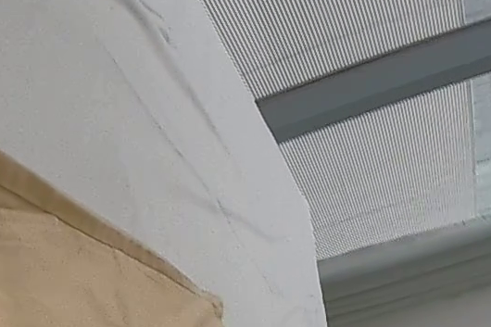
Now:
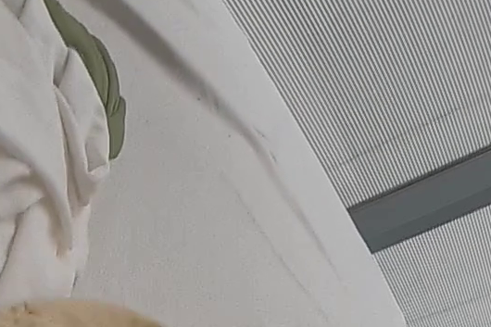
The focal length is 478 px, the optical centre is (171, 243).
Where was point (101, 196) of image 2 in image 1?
out of view
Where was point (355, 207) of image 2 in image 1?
[270, 95]
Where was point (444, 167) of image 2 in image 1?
[357, 63]
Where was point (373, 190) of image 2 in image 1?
[291, 80]
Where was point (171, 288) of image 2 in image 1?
[28, 130]
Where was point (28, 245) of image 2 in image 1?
out of view
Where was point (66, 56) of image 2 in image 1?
out of view
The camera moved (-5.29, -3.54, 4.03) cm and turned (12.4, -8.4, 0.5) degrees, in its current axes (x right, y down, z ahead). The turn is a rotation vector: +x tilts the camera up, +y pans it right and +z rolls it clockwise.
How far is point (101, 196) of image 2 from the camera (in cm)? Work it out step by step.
In image 1: out of view, so can't triangulate
Depth by eye ≈ 28.3 cm
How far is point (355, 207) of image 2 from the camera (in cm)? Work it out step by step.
In image 1: (270, 95)
Lens distortion: too large to triangulate
Depth by eye ≈ 146.8 cm
